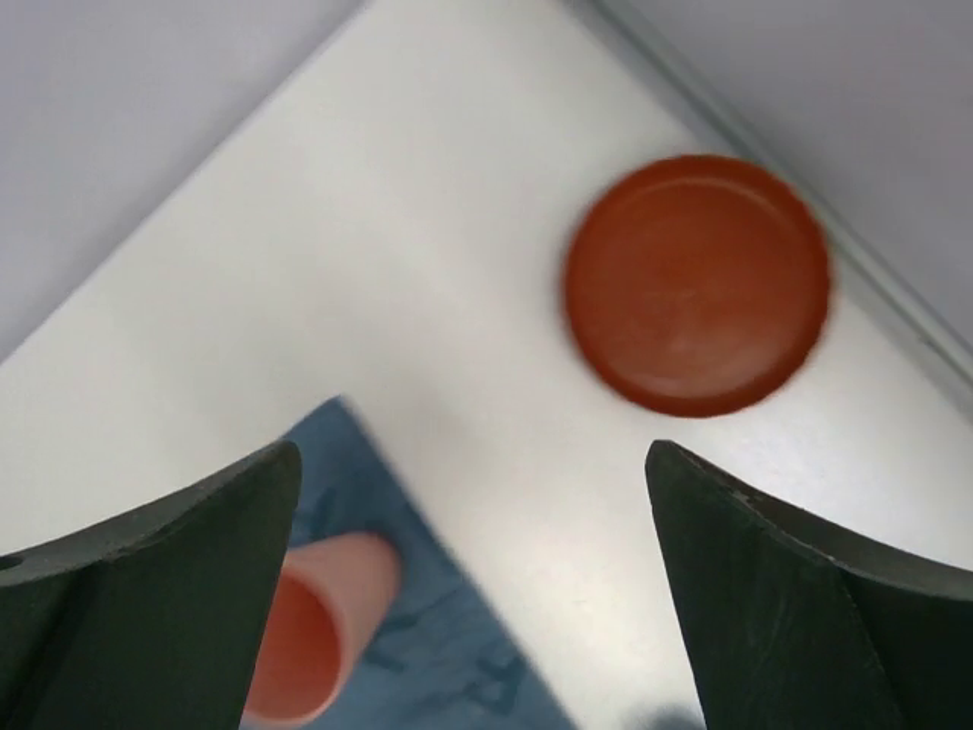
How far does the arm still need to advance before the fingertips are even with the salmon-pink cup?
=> 0.04 m
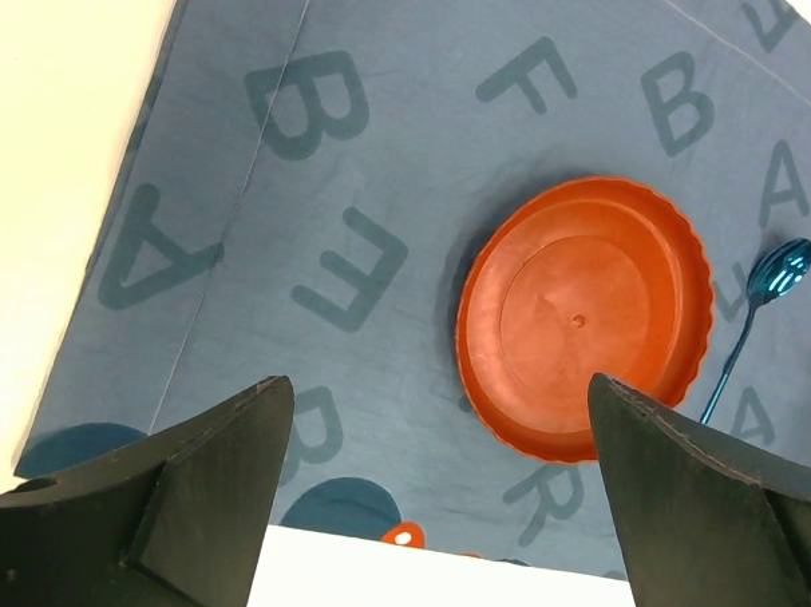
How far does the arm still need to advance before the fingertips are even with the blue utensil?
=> 0.18 m
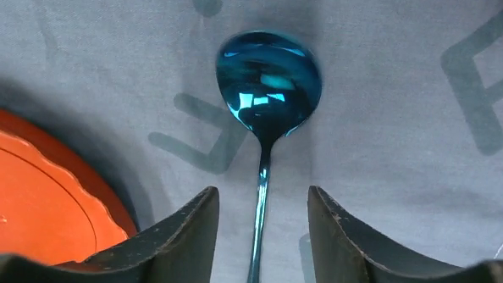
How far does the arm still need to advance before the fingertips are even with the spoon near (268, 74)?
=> 0.02 m
